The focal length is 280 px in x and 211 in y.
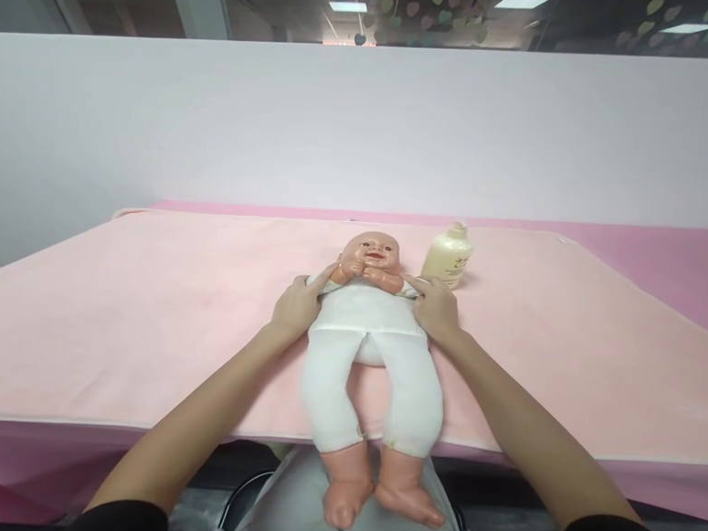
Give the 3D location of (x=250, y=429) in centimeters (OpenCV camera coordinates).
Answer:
(-11.1, 23.2, 29.6)

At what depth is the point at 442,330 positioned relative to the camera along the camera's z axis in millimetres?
379

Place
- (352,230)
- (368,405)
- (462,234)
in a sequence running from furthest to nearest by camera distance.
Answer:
(352,230) > (462,234) > (368,405)

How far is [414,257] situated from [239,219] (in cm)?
51.1

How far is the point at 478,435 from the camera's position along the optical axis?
0.294m

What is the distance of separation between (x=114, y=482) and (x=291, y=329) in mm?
224

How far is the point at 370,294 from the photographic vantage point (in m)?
0.428

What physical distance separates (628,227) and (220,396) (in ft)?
3.800

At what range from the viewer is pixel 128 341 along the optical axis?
0.406 m

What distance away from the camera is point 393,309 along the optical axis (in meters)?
0.406

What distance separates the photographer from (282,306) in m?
0.411

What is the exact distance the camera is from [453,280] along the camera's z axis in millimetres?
522

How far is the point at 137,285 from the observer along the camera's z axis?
21.13 inches

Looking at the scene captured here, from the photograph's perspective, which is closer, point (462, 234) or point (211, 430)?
point (211, 430)

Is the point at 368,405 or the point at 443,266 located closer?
the point at 368,405

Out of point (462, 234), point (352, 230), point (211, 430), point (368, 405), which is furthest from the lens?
point (352, 230)

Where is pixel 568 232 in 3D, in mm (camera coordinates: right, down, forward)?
(623, -125, 829)

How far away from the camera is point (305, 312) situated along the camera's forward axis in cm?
40.4

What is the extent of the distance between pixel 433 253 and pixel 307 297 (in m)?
0.247

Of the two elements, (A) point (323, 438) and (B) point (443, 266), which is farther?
(B) point (443, 266)

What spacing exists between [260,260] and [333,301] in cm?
28.2

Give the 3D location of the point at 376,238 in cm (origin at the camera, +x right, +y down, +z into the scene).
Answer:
(4.0, -6.2, 51.3)

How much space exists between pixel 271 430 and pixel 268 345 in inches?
4.55
